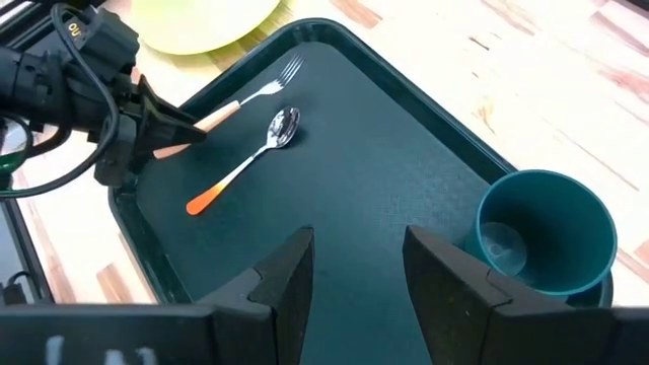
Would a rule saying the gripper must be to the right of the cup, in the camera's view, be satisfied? no
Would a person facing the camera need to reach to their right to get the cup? no
